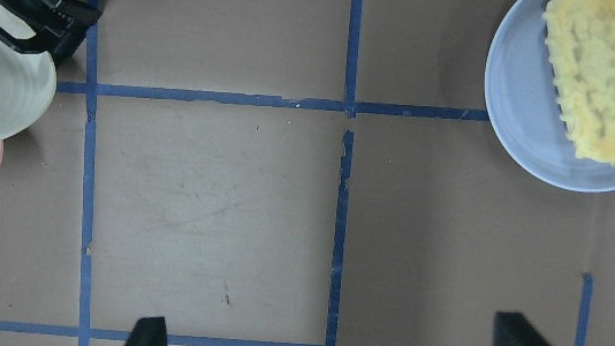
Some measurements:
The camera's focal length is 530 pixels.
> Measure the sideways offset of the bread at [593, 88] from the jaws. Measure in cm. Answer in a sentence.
Measured left/right from the fingertips, the bread at [593, 88] sits 24.0 centimetres right.
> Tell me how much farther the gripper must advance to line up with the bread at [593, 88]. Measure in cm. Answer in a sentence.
Counting only the direction the gripper points, the bread at [593, 88] is ahead of the jaw tips by 28.9 centimetres.
